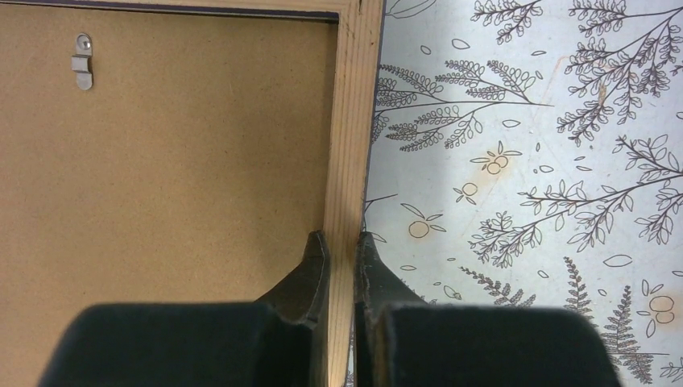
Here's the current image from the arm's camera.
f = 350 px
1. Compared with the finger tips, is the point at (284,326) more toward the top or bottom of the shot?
Bottom.
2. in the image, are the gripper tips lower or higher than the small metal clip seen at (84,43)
Lower.
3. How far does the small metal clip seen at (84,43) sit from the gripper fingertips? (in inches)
About 5.5 inches.
